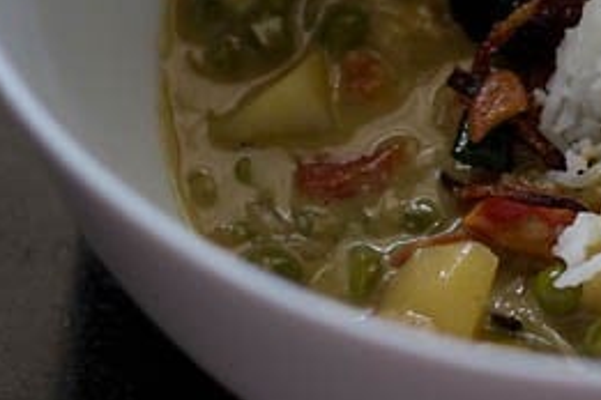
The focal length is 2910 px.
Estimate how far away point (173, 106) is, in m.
0.452
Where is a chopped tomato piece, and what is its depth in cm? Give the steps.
Pixel: (519, 226)
Opposite edges: (466, 219), (572, 221)
Span in the image = √((572 - 466)² + (221 - 219)²) = 106 px
Real span ≈ 1.5 cm
Distance from the camera = focal length · real span / span in the image = 2910 · 1.5 / 106 = 41.2 cm
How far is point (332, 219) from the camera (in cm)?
43.6
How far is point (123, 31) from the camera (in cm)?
45.1
